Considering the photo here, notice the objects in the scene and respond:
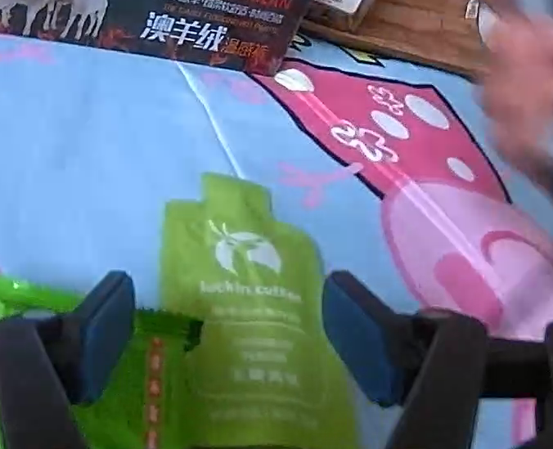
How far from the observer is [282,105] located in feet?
1.11

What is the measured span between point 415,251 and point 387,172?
60mm

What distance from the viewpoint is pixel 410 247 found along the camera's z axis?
297 millimetres

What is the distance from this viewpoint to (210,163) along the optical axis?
10.56 inches

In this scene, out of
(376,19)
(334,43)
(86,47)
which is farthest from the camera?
(376,19)

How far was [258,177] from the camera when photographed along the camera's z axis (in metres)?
0.28

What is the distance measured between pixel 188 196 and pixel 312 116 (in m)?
0.13

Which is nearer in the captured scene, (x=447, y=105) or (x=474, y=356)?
(x=474, y=356)

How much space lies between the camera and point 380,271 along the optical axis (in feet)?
0.90

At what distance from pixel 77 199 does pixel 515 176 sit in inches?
13.15

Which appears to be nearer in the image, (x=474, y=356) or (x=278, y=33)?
(x=474, y=356)

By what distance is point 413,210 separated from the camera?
12.71 inches

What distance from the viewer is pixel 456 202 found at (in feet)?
1.16

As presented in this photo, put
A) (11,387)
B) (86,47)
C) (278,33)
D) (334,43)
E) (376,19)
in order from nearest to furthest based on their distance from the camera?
(11,387), (86,47), (278,33), (334,43), (376,19)

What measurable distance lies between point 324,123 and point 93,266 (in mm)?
190

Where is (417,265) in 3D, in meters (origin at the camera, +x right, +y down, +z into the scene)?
(0.068, 0.021, 0.290)

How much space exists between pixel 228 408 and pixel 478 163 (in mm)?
303

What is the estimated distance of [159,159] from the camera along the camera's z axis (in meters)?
0.25

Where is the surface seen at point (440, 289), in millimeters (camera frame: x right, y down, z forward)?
(78, 32, 283)

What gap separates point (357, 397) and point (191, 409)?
6.7 cm

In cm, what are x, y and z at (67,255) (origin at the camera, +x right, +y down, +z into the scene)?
(-6.9, 1.1, 19.4)

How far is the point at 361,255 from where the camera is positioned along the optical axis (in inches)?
10.73

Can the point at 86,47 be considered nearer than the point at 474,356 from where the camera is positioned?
No
